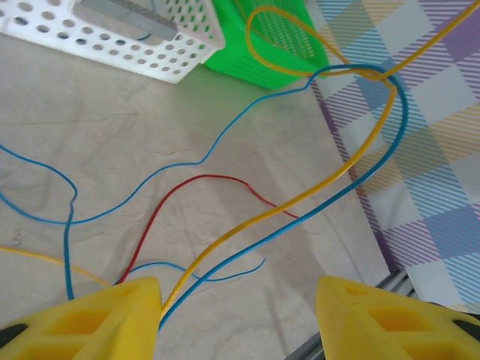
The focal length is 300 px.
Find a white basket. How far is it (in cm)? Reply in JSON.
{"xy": [47, 22], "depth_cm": 23.4}
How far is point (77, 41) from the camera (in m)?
0.261
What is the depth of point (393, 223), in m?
0.654
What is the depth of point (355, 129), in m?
0.708
